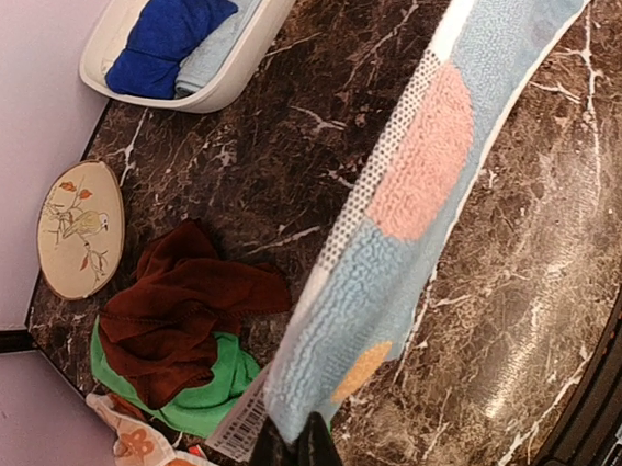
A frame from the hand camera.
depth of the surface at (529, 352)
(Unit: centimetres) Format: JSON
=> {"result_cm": 31}
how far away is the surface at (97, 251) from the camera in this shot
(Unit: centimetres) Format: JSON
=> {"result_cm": 45}
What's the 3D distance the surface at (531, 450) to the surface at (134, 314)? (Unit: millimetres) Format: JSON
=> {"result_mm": 423}
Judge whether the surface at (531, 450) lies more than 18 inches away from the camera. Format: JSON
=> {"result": false}
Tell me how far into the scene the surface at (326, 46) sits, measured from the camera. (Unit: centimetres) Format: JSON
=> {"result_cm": 41}
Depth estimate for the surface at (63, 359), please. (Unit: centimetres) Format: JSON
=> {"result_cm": 47}
